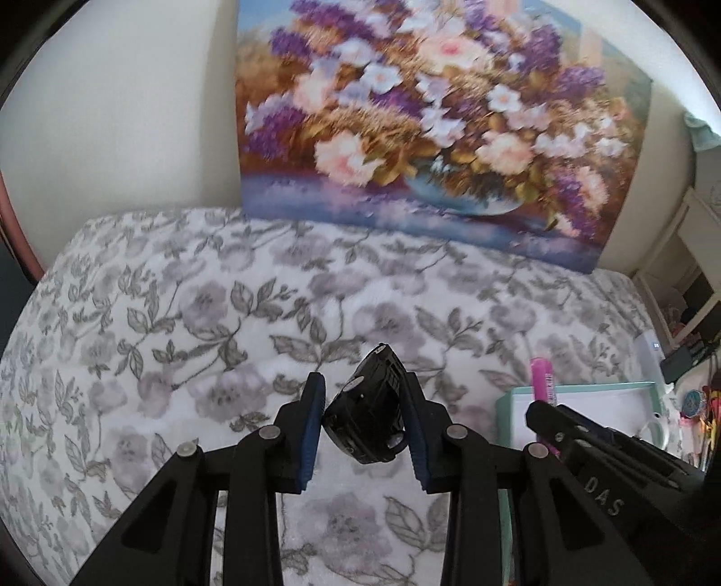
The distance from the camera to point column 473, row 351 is 268 millimetres.
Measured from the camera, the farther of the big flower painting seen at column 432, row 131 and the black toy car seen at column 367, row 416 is the big flower painting.
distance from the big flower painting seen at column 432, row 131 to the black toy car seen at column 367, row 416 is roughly 319 millimetres
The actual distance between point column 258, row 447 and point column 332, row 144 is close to 338 millimetres.
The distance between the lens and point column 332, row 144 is 300 millimetres.
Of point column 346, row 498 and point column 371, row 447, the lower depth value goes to point column 371, row 447.
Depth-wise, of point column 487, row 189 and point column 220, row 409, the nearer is point column 220, row 409.
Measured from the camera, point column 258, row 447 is 67 millimetres away.
